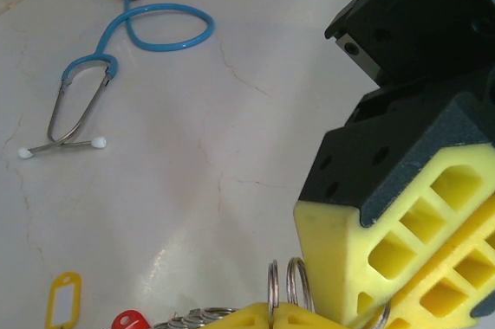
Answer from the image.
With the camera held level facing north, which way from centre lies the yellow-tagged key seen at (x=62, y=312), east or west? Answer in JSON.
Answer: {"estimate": "west"}
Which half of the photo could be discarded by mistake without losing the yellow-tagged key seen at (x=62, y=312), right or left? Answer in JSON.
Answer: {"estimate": "right"}
